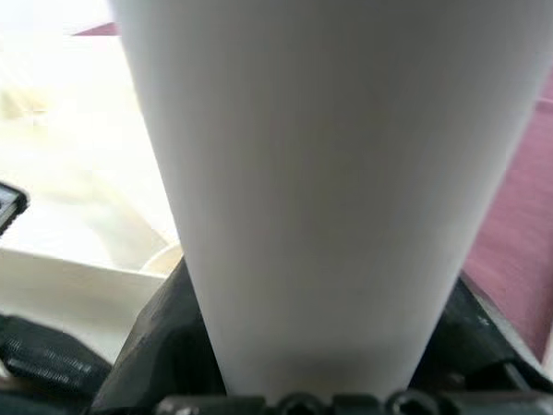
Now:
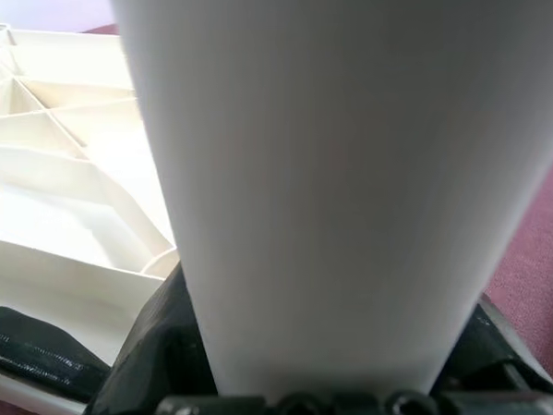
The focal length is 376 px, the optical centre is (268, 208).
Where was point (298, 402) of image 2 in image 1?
on the gripper
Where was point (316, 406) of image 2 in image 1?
on the gripper
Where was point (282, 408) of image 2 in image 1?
on the gripper
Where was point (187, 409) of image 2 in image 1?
on the gripper
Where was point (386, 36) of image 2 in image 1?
out of view
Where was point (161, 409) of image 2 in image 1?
on the gripper
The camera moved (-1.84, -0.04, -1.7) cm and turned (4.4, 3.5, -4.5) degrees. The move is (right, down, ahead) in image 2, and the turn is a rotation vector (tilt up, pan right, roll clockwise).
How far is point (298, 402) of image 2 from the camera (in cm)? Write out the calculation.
Match in image 1: it moves with the camera, so can't triangulate
Depth ≈ 6.1 cm
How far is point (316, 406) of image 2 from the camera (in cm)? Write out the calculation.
Match in image 1: it moves with the camera, so can't triangulate
Depth ≈ 6.0 cm
